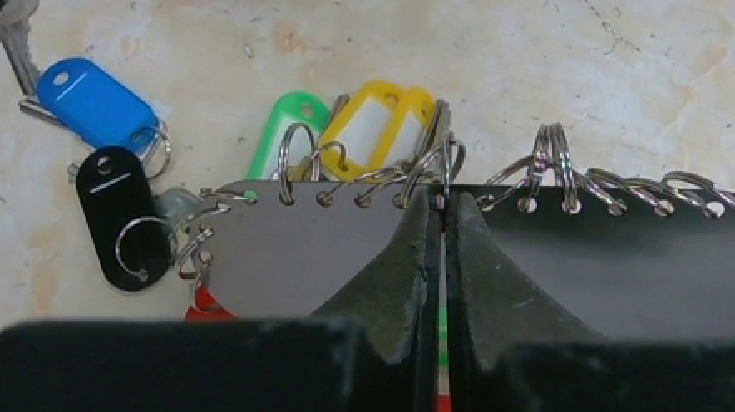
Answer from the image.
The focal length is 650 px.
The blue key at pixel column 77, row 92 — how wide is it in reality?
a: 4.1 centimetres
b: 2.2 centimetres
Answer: b
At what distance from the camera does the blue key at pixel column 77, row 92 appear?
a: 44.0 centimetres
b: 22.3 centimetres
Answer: b
